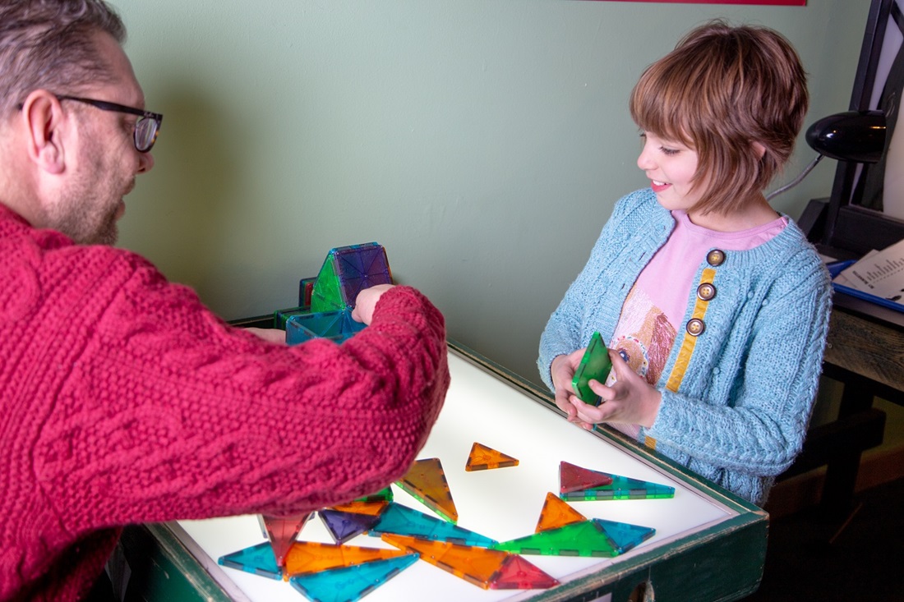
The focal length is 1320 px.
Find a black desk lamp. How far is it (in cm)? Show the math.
Location: (843, 140)
Edge pixels: (766, 197), (884, 119)
Size in the image = √((884 - 766)² + (197 - 119)²) = 141 px
Physical size ≈ 18.7 cm
Depth = focal length · physical size / size in the image = 1320 · 18.7 / 141 = 175.1 cm
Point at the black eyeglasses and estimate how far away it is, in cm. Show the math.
Location: (140, 126)
Edge pixels: (57, 96), (156, 134)
Size in the image = √((156 - 57)² + (134 - 96)²) = 106 px
Physical size ≈ 9.8 cm
Depth = focal length · physical size / size in the image = 1320 · 9.8 / 106 = 122.0 cm
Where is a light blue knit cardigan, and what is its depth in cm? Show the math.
Location: (730, 353)
Edge pixels: (605, 226), (803, 443)
Size in the image = √((803 - 605)² + (443 - 226)²) = 294 px
Physical size ≈ 31.5 cm
Depth = focal length · physical size / size in the image = 1320 · 31.5 / 294 = 141.4 cm
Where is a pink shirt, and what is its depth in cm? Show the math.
Location: (671, 294)
Edge pixels: (614, 425), (777, 218)
Size in the image = √((777 - 614)² + (425 - 218)²) = 263 px
Physical size ≈ 29.9 cm
Depth = focal length · physical size / size in the image = 1320 · 29.9 / 263 = 150.1 cm
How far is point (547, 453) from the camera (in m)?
1.383
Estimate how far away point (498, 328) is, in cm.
192.5
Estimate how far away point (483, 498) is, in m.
1.294
